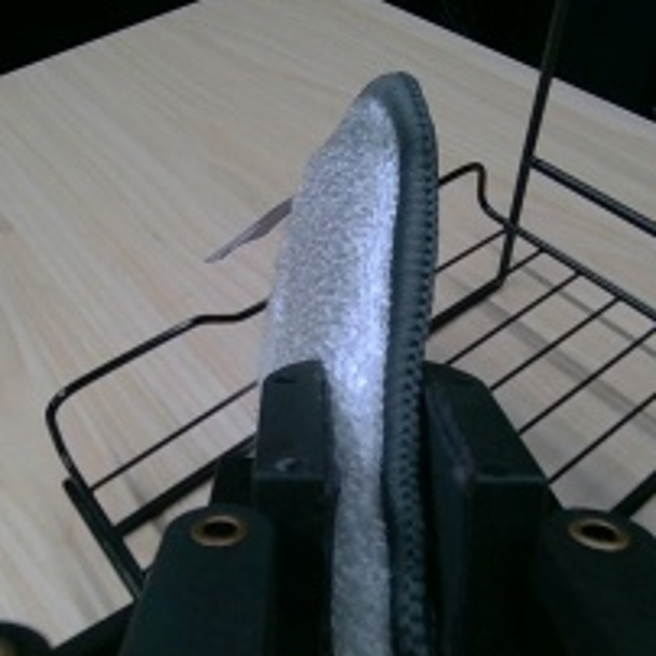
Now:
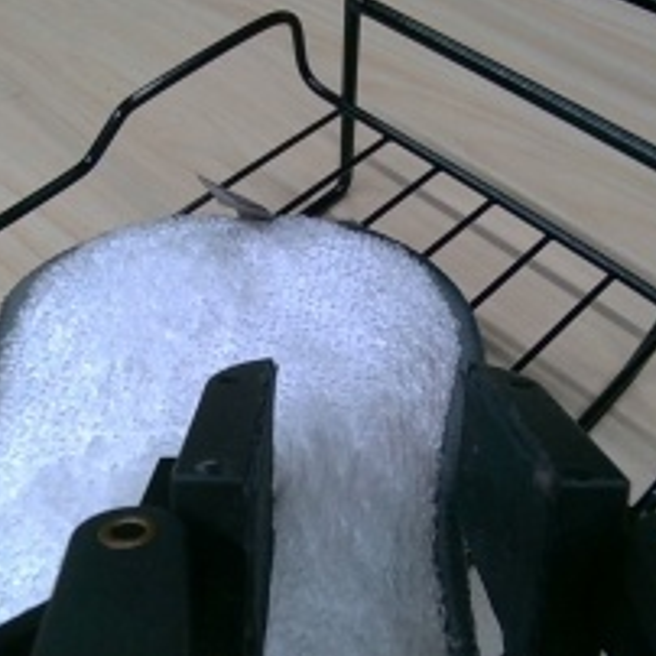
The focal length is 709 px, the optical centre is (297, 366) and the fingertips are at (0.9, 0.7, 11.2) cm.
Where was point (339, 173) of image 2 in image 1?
[499, 275]
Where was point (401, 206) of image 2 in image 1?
[546, 302]
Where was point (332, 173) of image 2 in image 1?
[495, 276]
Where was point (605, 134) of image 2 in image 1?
out of view
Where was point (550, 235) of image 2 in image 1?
out of view
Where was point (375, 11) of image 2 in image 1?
[541, 167]
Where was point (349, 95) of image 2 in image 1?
[513, 218]
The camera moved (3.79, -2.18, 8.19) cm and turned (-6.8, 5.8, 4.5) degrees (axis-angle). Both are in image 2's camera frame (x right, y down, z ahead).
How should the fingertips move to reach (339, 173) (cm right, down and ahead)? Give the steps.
Same point in image 1: (499, 275)
Lens distortion: small
With the camera's turn undone = (499, 275) rotated by (6.8, -5.8, -4.5) degrees = (416, 178)
Shift in x = 416 − 339 = 77 px
Pixels from centre = 416 − 297 = 119 px
Depth = (focal length × move right − pixels from centre × move ahead) ÷ shift = (709 × 3.79 − 119 × 8.19) ÷ 77 = (2687.11 − 974.61) ÷ 77 = 1712.5 ÷ 77 = 22.2 cm
Right of the camera = (x − centre x) × depth ÷ focal length = (339 − 297) × 22.2 ÷ 709 = 1.3 cm
Down from the camera = (y − centre y) × depth ÷ focal length = (173 − 366) × 22.2 ÷ 709 = -6.0 cm
Offset = (right, down, depth) − fingertips = (1.3, -6.0, 22.2) − (0.9, 0.7, 11.2) = (0.4, -6.7, 11.0) cm
If I closed now, would that point be between the fingertips? no
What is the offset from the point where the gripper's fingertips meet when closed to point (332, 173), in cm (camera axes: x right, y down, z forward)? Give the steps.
Same point in image 1: (495, 276)
Lens distortion: small
With the camera's turn undone = (495, 276) rotated by (6.8, -5.8, -4.5) degrees = (412, 179)
Shift in x = 412 − 332 = 80 px
Pixels from centre = 412 − 297 = 115 px
Depth = (focal length × move right − pixels from centre × move ahead) ÷ shift = (709 × 3.79 − 115 × 8.19) ÷ 80 = (2687.11 − 941.85) ÷ 80 = 1745.26 ÷ 80 = 21.8 cm
Right of the camera = (x − centre x) × depth ÷ focal length = (332 − 297) × 21.8 ÷ 709 = 1.1 cm
Down from the camera = (y − centre y) × depth ÷ focal length = (173 − 366) × 21.8 ÷ 709 = -5.9 cm
Offset = (right, down, depth) − fingertips = (1.1, -5.9, 21.8) − (0.9, 0.7, 11.2) = (0.2, -6.6, 10.6) cm
If I closed now, would that point be between the fingertips? no
